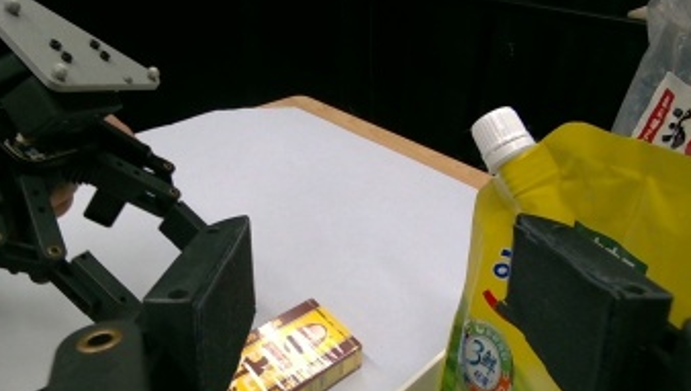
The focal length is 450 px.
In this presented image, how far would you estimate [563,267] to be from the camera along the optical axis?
79 millimetres

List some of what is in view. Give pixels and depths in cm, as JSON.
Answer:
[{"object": "pouch", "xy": [626, 203], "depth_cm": 14.2}]

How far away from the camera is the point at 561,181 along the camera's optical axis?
166 millimetres

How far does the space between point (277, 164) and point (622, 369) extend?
20.39 inches

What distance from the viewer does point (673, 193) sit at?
0.128 metres

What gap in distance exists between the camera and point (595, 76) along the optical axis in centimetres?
191.7

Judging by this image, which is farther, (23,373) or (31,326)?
(31,326)

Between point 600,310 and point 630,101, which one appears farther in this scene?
point 630,101

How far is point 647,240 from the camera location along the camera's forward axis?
0.137 m

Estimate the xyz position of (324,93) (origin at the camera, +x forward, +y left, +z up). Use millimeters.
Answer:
(1715, 81, 388)

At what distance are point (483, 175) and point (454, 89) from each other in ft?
3.897

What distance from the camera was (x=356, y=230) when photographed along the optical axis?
453mm

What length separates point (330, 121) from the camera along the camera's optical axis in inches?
26.87

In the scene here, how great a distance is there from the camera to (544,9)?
1.091 metres

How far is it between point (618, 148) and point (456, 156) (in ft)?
5.663

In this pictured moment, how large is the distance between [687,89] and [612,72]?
1.977 metres

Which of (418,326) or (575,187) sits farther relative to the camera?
(418,326)

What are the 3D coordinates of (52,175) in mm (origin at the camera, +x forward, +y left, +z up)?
(232, 154, 11)
